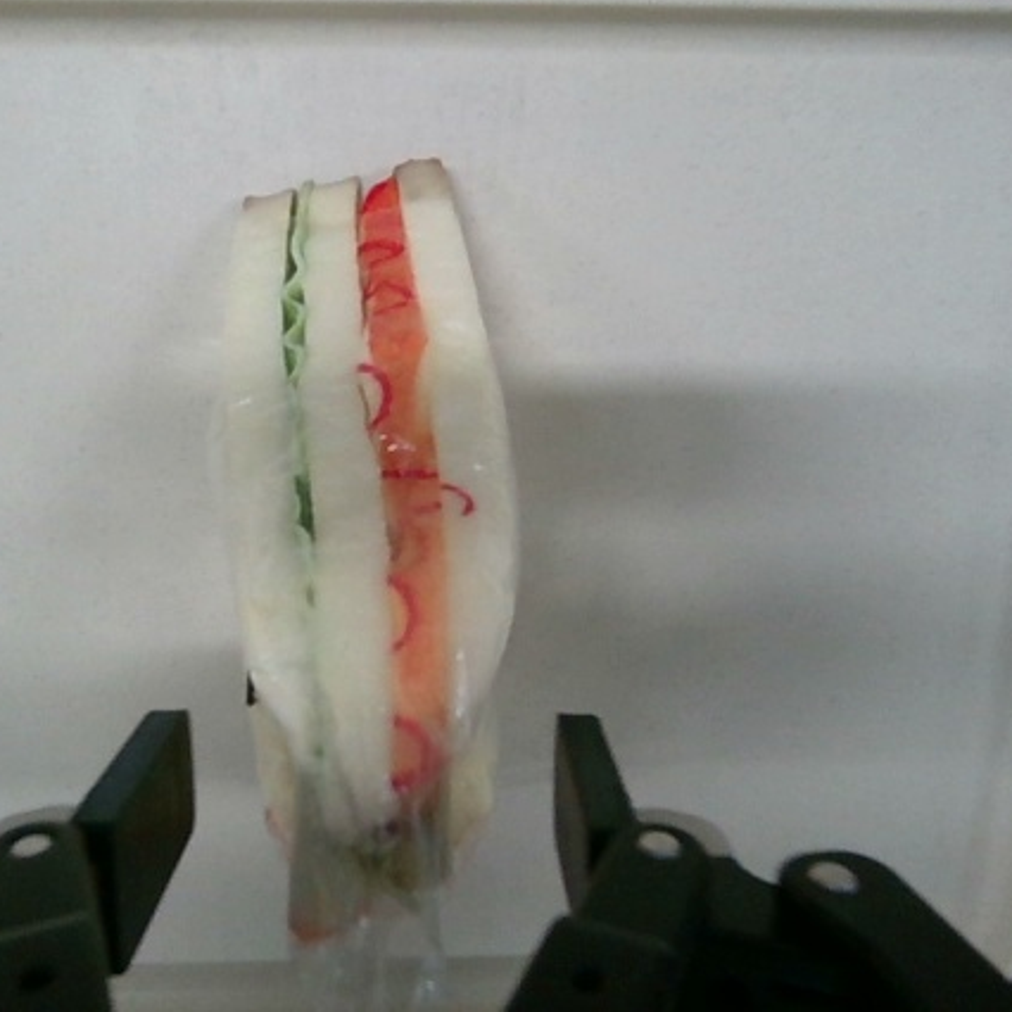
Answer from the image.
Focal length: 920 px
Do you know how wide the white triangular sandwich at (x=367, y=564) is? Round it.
Around 5 cm across.
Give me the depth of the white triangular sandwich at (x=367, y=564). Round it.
Close to 14 cm.
